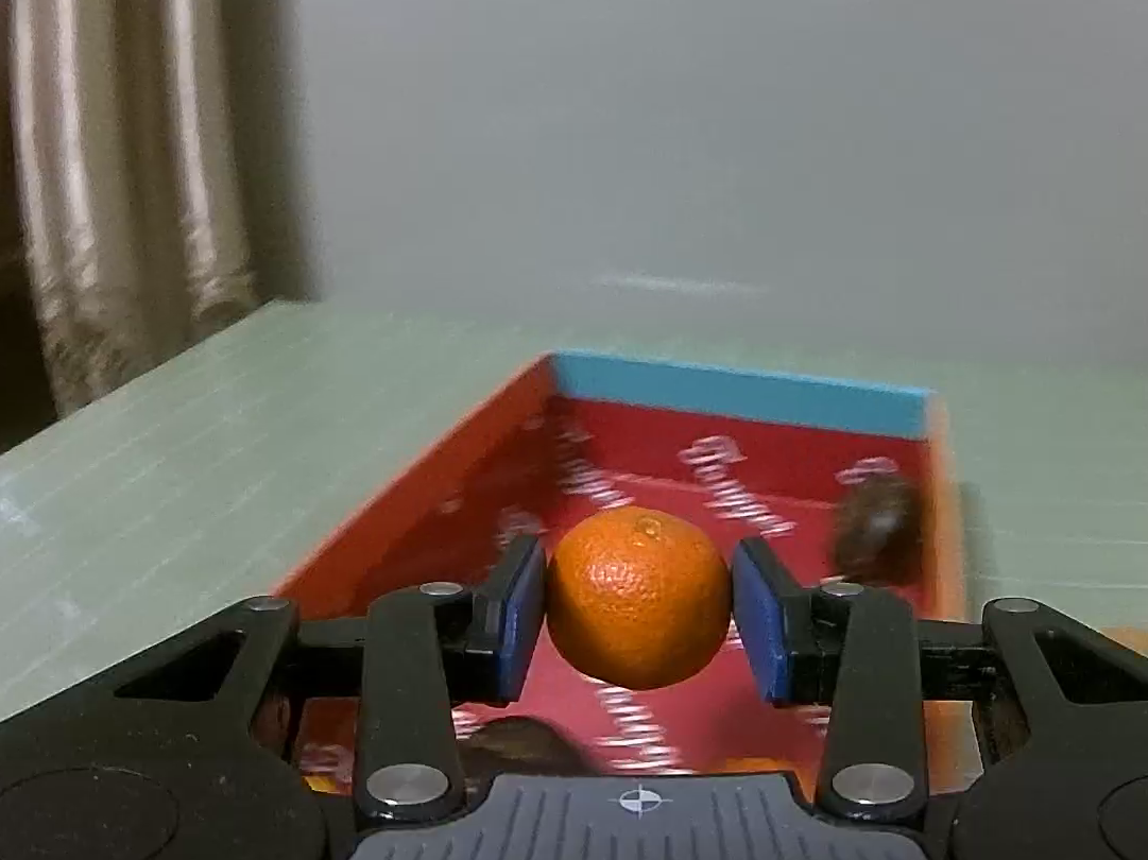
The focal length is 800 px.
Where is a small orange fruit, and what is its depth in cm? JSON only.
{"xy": [638, 586], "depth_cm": 12.5}
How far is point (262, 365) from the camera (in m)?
0.49
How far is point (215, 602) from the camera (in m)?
0.26
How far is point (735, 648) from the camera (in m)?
0.25
